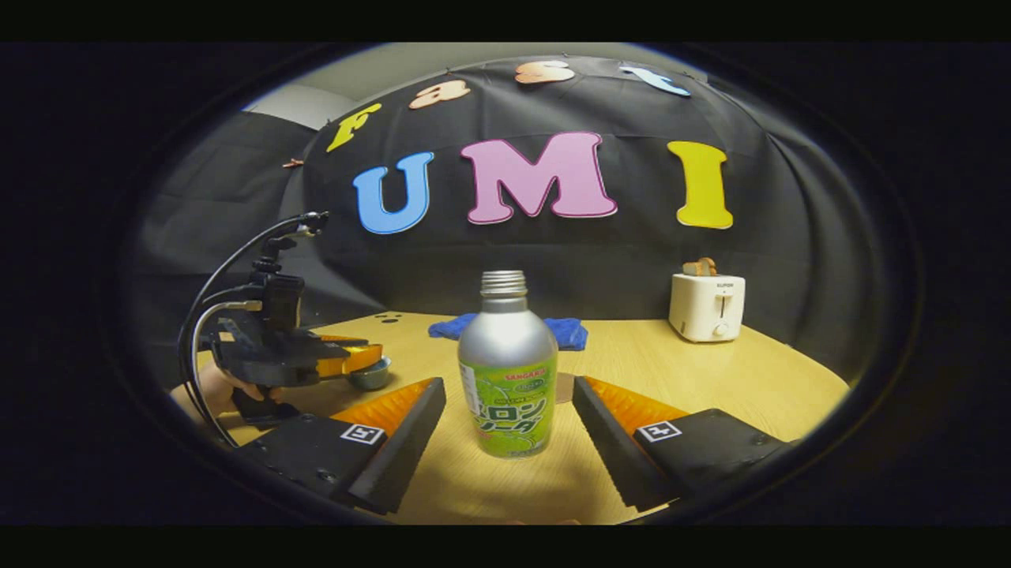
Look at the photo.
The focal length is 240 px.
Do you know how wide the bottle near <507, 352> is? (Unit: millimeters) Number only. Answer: 61
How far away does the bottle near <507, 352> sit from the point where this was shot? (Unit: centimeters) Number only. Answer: 13.4
